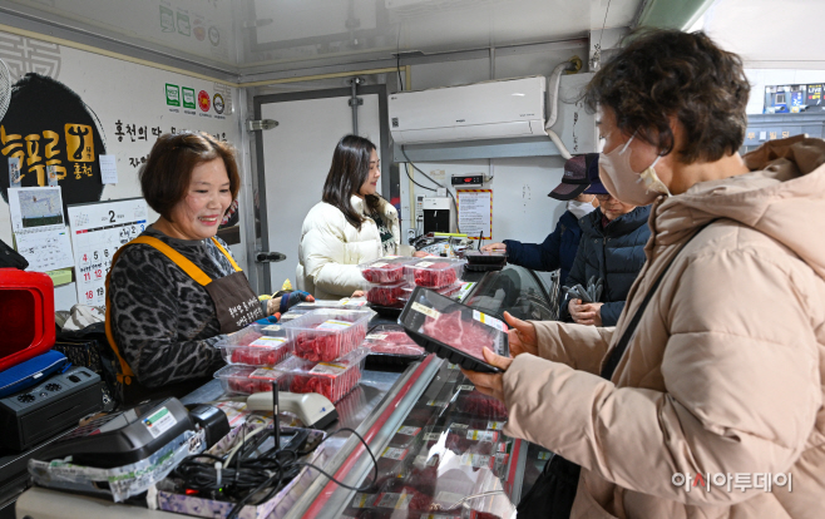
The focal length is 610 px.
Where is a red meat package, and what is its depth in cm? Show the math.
Pixel: (324, 375)
Endpoints: (285, 379), (361, 371)
Apparent span = sqrt((361 - 285)^2 + (379 - 371)^2) = 76 px
Actual span: about 16.9 cm
Depth = focal length * actual span / apparent span = 610 * 16.9 / 76 = 135.6 cm
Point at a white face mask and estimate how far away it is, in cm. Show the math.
Pixel: (630, 178)
Endpoints: (599, 153), (668, 196)
Apparent span = sqrt((668 - 599)^2 + (196 - 153)^2) = 81 px
Actual span: about 15.6 cm
Depth = focal length * actual span / apparent span = 610 * 15.6 / 81 = 117.5 cm
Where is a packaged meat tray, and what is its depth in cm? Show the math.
Pixel: (453, 330)
Endpoints: (405, 306), (505, 355)
Apparent span = sqrt((505 - 405)^2 + (355 - 306)^2) = 111 px
Actual span: about 22.2 cm
Depth = focal length * actual span / apparent span = 610 * 22.2 / 111 = 122.0 cm
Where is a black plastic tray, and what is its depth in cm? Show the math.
Pixel: (438, 344)
Endpoints: (406, 305), (499, 372)
Apparent span = sqrt((499 - 406)^2 + (372 - 305)^2) = 115 px
Actual span: about 20.8 cm
Depth = focal length * actual span / apparent span = 610 * 20.8 / 115 = 110.3 cm
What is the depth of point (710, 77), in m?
0.993
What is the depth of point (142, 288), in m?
1.499
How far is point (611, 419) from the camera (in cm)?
90.4
